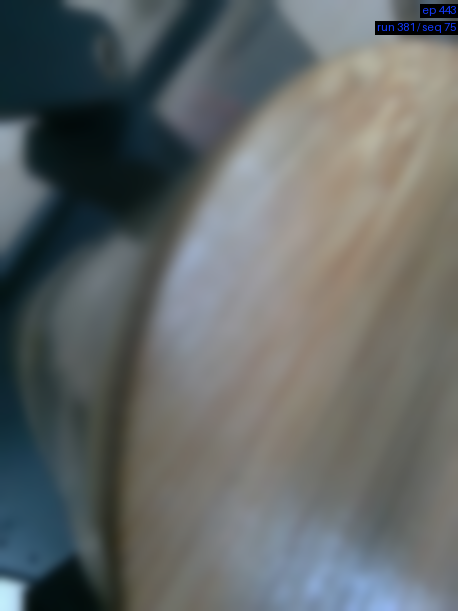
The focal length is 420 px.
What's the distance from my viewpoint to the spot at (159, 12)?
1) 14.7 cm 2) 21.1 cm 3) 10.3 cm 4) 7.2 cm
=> 2
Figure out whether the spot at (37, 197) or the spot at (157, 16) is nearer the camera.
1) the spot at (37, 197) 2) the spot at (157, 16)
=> 1
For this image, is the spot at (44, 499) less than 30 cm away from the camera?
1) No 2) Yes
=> 2
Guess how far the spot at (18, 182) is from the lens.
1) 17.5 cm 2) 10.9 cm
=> 1
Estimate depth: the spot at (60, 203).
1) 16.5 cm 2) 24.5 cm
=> 1
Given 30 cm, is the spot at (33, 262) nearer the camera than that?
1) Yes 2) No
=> 1
